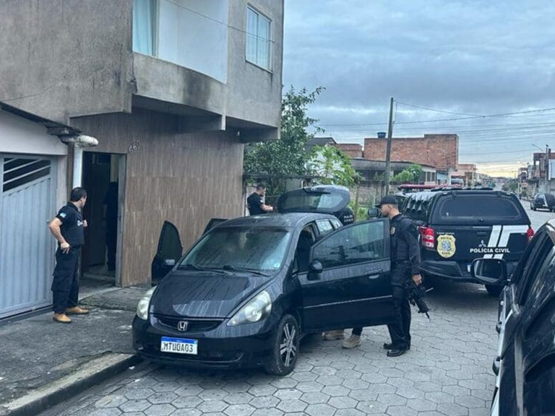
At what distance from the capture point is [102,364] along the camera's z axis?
215 inches

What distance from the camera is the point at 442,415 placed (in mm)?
4460

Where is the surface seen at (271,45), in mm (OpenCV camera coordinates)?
(-141, -3757, 12160)

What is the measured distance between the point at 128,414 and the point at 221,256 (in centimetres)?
217

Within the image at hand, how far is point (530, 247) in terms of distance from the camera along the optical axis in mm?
4394

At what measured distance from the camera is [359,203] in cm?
2809

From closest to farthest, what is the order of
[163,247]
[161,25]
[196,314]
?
[196,314]
[163,247]
[161,25]

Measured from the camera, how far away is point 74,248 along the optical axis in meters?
6.92

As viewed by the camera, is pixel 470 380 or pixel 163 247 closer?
pixel 470 380

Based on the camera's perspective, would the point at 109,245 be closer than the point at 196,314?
No

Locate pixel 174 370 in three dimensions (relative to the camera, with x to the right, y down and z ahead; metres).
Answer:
(-1.09, 1.71, 5.58)

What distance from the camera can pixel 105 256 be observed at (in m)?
10.9

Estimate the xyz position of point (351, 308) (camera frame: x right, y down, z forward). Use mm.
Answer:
(829, 1119, 5887)

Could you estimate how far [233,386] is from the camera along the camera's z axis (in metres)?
5.10

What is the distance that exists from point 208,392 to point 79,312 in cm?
311

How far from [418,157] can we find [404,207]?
49521 mm

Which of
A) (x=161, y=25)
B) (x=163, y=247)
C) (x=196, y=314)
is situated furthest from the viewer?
(x=161, y=25)

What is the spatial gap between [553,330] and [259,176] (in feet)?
39.8

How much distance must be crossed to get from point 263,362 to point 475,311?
4.51 m

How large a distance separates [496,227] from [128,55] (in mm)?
6064

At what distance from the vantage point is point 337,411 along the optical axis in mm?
4532

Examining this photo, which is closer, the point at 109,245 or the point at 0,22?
the point at 0,22

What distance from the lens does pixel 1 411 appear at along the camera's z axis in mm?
4304
